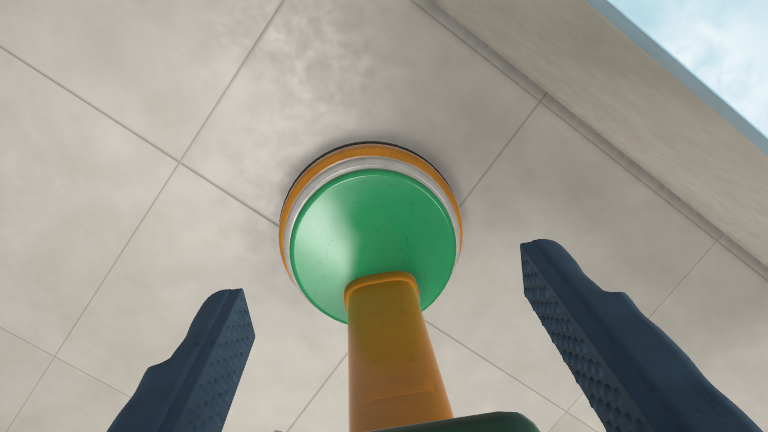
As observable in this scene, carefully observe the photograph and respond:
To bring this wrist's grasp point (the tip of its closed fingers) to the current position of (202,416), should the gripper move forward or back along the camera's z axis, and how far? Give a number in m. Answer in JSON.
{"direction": "back", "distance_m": 0.049}

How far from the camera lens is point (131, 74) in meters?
1.247

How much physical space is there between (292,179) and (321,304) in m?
0.314

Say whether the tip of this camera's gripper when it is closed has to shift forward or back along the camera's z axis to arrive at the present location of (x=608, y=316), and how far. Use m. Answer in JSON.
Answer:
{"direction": "back", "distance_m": 0.050}

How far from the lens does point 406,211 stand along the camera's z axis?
1163 millimetres

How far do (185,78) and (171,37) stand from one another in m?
0.090

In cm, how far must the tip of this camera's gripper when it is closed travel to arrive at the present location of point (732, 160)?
83.7

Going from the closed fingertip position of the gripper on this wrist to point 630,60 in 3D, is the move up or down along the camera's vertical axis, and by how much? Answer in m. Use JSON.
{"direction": "up", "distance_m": 0.222}

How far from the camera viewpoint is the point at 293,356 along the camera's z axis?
145.5 cm

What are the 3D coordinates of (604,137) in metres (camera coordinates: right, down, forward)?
(0.525, -0.187, 1.347)

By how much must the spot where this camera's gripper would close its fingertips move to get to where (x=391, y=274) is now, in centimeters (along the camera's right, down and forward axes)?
(1.5, 10.0, 101.1)

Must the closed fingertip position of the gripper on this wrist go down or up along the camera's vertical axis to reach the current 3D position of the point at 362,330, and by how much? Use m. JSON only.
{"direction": "down", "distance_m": 0.175}

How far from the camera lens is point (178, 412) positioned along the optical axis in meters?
0.111

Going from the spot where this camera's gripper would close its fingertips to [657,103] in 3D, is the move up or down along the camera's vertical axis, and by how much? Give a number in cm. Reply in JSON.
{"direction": "up", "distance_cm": 18.5}

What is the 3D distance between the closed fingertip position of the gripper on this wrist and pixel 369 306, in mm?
906

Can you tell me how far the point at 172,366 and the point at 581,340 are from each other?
0.089 metres

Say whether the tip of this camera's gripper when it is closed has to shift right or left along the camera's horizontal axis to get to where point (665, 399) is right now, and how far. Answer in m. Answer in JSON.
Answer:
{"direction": "right", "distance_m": 0.045}

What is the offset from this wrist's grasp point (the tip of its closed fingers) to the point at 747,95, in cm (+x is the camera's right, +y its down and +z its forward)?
(35.4, -13.9, 38.4)

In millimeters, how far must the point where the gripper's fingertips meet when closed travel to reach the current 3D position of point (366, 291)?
974

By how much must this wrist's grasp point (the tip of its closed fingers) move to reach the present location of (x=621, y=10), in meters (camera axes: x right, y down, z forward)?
(0.219, -0.212, 0.355)
